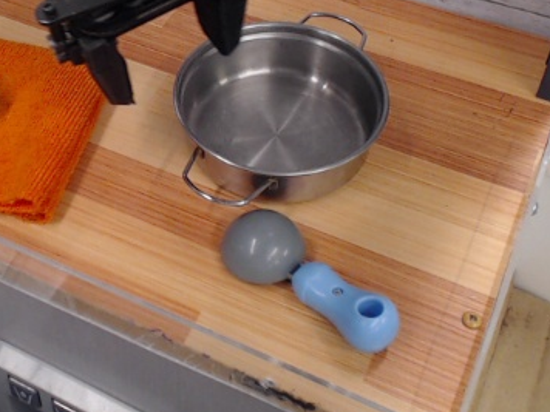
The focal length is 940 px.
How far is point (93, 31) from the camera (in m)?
0.394
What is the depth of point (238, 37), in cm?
43.7
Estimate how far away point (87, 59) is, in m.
0.397
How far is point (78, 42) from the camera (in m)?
0.398
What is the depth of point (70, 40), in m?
0.398
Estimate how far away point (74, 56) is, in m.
0.403
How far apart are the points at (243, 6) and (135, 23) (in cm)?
5.1
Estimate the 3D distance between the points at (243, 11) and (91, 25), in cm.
7.3
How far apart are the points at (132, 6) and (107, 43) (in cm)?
2.2
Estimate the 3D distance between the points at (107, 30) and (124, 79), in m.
0.028
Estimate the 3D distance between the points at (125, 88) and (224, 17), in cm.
5.5
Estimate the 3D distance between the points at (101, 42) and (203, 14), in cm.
7.4
